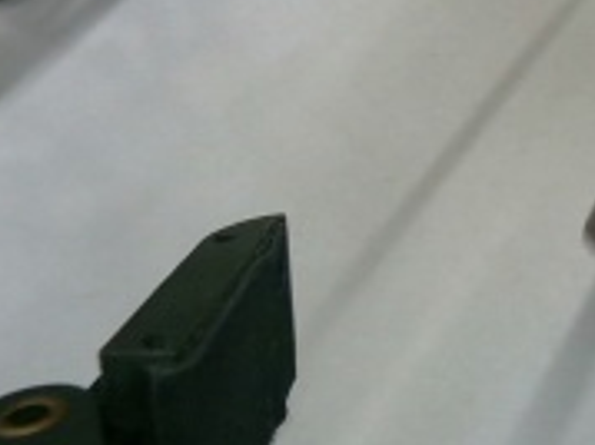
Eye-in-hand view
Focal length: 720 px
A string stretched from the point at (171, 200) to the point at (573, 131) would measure 120 mm.
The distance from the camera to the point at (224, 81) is 218 mm.
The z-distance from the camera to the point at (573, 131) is 210 mm.
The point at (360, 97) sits 215 mm from the camera.
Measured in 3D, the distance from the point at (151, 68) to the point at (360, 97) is 61 mm.
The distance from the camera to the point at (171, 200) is 208 mm.
